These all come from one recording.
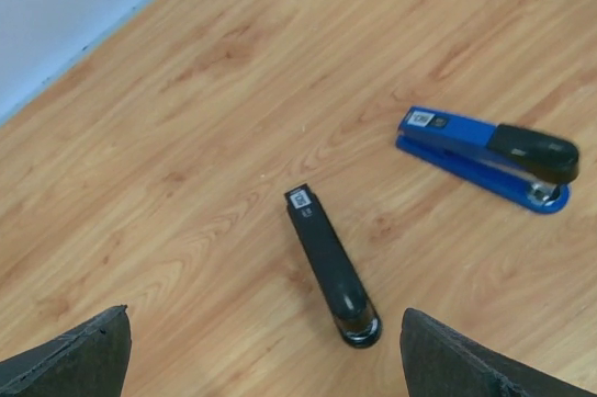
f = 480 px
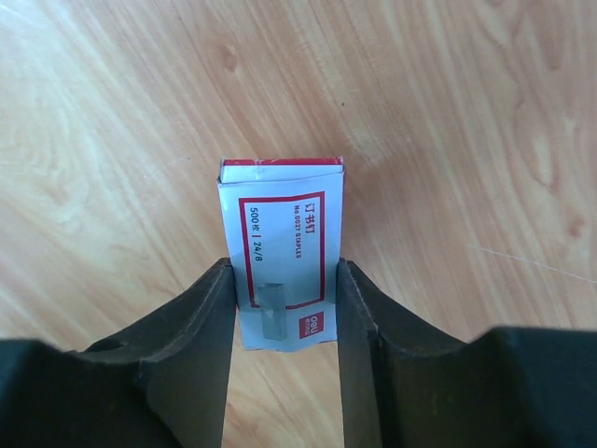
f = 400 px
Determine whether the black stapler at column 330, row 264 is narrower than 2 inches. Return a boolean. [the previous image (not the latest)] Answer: true
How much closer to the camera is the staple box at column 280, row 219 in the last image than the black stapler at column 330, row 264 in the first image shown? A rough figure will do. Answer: 10 inches
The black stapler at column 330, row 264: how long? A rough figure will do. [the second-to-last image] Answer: ~6 inches
